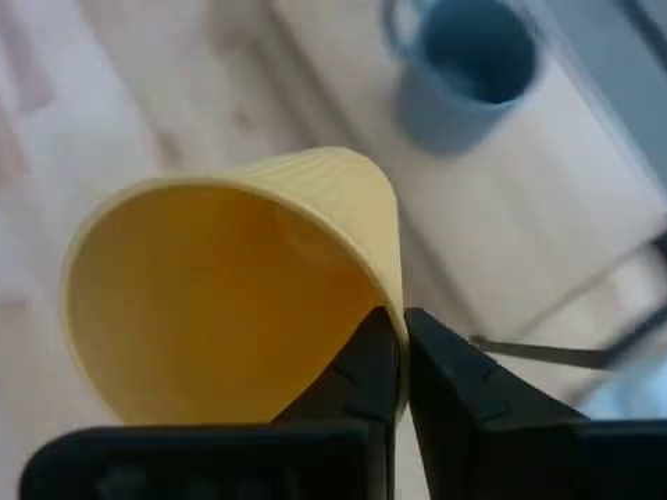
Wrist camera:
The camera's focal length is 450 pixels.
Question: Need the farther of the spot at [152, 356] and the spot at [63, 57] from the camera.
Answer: I'd go with the spot at [63, 57].

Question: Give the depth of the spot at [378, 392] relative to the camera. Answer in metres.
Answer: 0.07 metres from the camera.

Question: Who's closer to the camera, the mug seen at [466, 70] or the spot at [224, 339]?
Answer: The spot at [224, 339], by the look of it.

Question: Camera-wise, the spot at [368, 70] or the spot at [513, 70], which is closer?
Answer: the spot at [513, 70]

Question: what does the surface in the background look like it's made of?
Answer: light wood

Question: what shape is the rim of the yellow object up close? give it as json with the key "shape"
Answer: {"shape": "round"}

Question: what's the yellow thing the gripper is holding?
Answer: a cup

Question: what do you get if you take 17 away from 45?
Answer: 28

